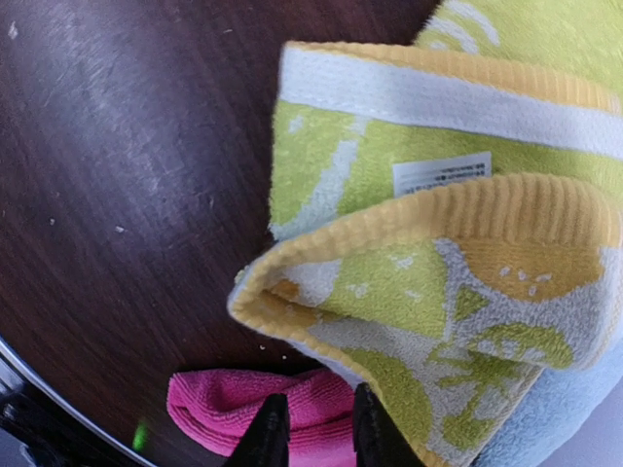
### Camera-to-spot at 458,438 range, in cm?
10.0 centimeters.

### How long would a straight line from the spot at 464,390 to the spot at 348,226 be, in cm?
8.2 centimeters.

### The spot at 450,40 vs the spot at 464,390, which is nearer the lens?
The spot at 450,40.

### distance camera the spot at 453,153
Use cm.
8.3 centimeters.

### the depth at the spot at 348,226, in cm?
8.1 centimeters.

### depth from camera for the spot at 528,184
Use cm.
7.5 centimeters.

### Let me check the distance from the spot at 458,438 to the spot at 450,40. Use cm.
13.9 centimeters.

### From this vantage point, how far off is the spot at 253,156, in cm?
10.4 centimeters.

